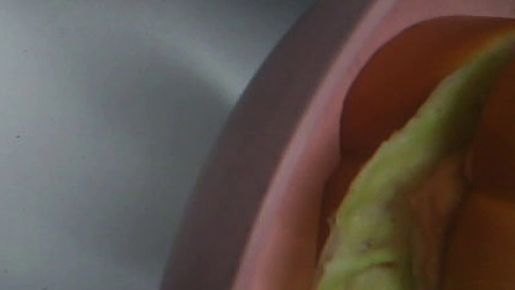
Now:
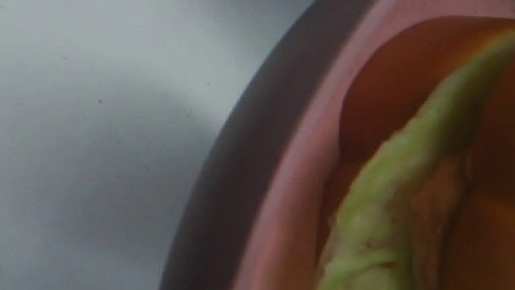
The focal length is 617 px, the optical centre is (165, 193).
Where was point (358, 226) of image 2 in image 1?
moved
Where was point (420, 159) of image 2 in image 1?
moved
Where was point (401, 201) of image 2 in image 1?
moved
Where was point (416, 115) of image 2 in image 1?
moved
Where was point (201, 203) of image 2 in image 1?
moved
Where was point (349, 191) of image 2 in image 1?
moved
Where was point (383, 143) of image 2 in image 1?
moved
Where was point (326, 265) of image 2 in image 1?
moved
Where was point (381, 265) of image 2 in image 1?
moved
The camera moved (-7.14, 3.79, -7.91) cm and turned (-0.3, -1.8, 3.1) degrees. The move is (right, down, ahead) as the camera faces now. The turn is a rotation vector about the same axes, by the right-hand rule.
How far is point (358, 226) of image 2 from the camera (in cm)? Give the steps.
Match in image 1: it moved, so can't triangulate
Estimated depth ≈ 12.3 cm
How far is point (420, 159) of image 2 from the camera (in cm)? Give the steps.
Match in image 1: it moved, so can't triangulate
Estimated depth ≈ 12.3 cm
